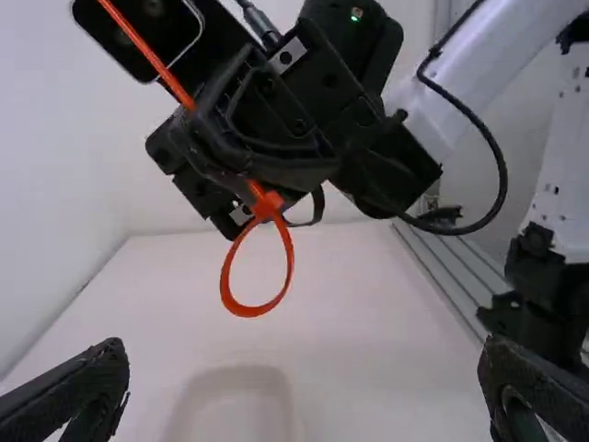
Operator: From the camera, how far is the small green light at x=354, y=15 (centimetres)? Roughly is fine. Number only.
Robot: 22
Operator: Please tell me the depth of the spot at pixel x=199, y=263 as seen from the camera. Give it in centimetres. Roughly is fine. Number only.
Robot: 78
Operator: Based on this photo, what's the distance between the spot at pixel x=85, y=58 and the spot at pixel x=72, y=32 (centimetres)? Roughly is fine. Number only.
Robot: 6
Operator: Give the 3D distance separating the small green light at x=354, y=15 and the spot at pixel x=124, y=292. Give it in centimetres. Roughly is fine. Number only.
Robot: 65
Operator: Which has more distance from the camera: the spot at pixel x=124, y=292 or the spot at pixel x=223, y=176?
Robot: spot at pixel x=124, y=292
